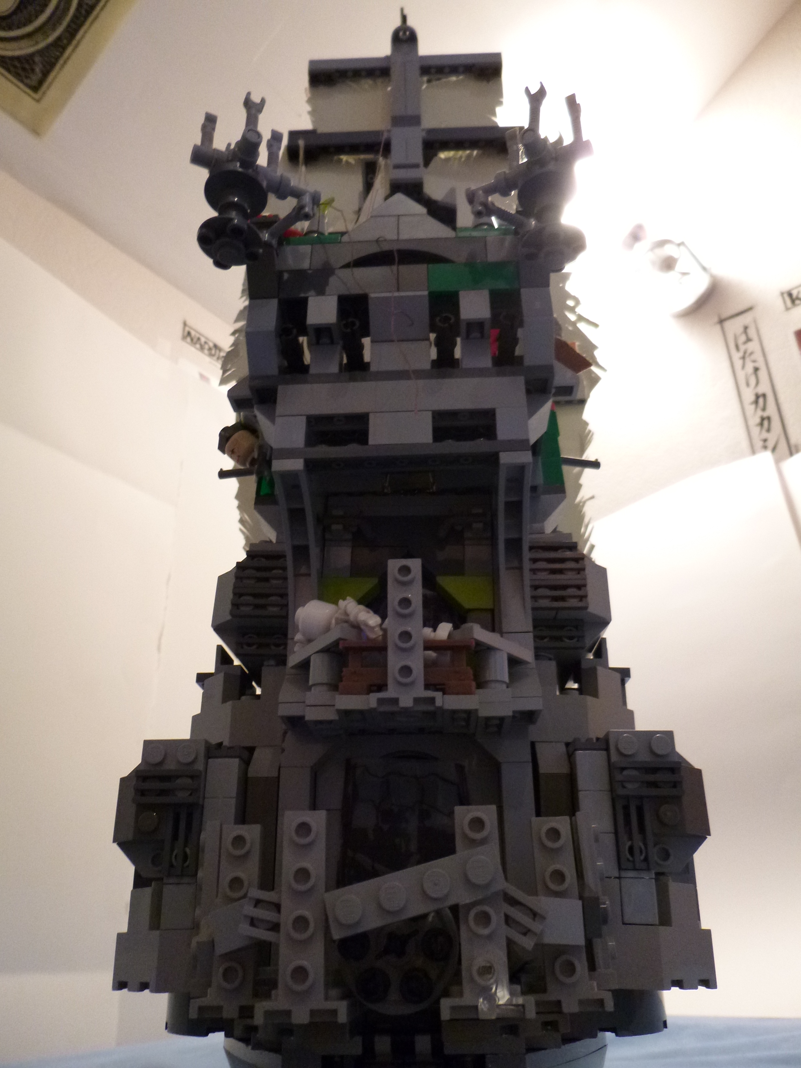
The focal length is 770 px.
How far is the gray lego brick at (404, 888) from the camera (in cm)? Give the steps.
Endpoints: (328, 918), (500, 867)
Actual span ≈ 3.3 cm
Span in the image = √((500 - 328)² + (918 - 867)²) = 179 px
Distance from the camera = focal length · actual span / span in the image = 770 · 3.3 / 179 = 14.2 cm
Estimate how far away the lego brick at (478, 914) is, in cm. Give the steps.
Endpoints: (476, 806), (486, 1015)
Actual span ≈ 3.9 cm
Span in the image = √((486 - 476)² + (1015 - 806)²) = 209 px
Distance from the camera = focal length · actual span / span in the image = 770 · 3.9 / 209 = 14.4 cm
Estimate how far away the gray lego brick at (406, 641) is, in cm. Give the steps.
Endpoints: (402, 559), (405, 706)
Actual span ≈ 3.4 cm
Span in the image = √((405 - 402)² + (706 - 559)²) = 147 px
Distance from the camera = focal length · actual span / span in the image = 770 · 3.4 / 147 = 17.8 cm
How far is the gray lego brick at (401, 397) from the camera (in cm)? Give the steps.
Endpoints: (277, 400), (525, 391)
Actual span ≈ 6.5 cm
Span in the image = √((525 - 277)² + (400 - 391)²) = 248 px
Distance from the camera = focal length · actual span / span in the image = 770 · 6.5 / 248 = 20.2 cm
